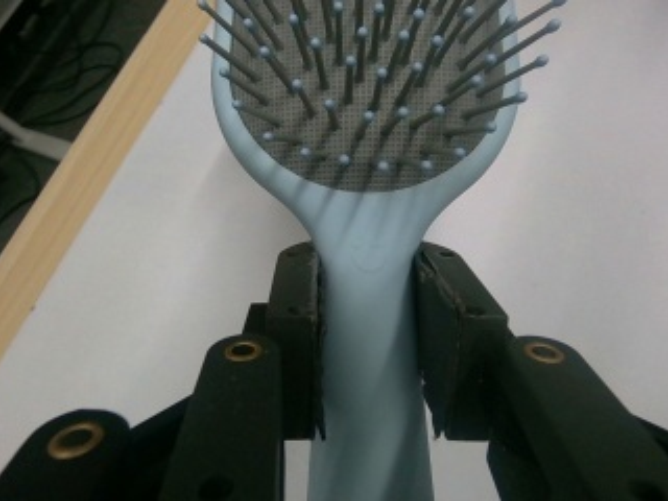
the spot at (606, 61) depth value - 11.7 in.
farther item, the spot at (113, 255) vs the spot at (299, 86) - The spot at (113, 255).
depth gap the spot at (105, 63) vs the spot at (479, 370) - 57.7 in.
